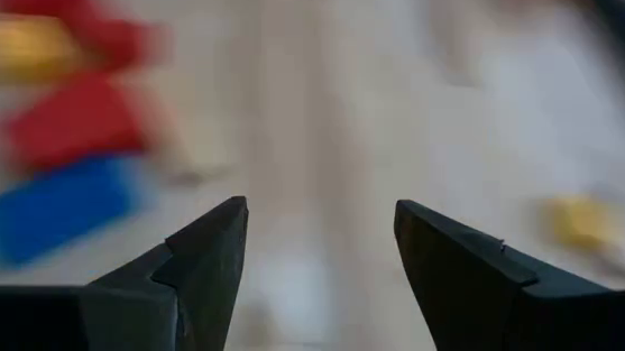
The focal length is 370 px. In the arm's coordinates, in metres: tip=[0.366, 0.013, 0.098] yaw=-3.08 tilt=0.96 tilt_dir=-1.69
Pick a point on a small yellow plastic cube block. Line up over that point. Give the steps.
Small yellow plastic cube block: pixel (21, 47)
Going straight down, the gripper lands at: (263, 289)
Offset right in the picture ≈ -0.148 m
Offset up in the picture ≈ 0.116 m
Picture right, in the arm's axes = (cos(yaw), sin(yaw)) = (cos(-3.08), sin(-3.08)) = (-0.998, -0.062)
Picture up, in the arm's axes = (-sin(yaw), cos(yaw)) = (0.062, -0.998)
Move = offset right * picture right + offset up * picture up = -0.148 * (-0.998, -0.062) + 0.116 * (0.062, -0.998) = (0.155, -0.107) m
Target = tip + move = (0.366, 0.013) + (0.155, -0.107) = (0.521, -0.094) m
Distance to move = sqrt(0.155^2 + (-0.107)^2) = 0.188 m
Lined up before moving (within 0.02 m)? 0.188 >= 0.02, so no
